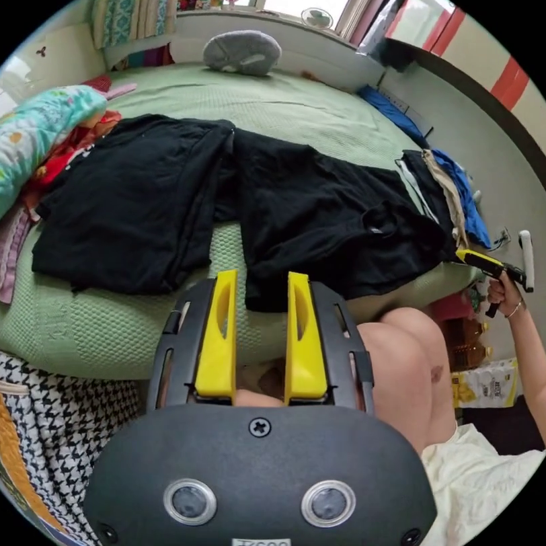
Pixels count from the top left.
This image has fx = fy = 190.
Depth check: is the spot at (117, 303) in front of the spot at (360, 203) from the camera's point of view? Write 1 for yes and 0 for no.
1
Depth check: is the spot at (213, 246) in front of the spot at (200, 408) from the camera's point of view? Write 1 for yes and 0 for no.
0
Depth check: is the spot at (388, 225) in front of the spot at (136, 233) from the camera's point of view? Write 1 for yes and 0 for no.
0
From the camera, how far is the spot at (201, 244)?
251 millimeters
Any idea how far the spot at (200, 408) is from the spot at (360, 203)?
454 millimeters
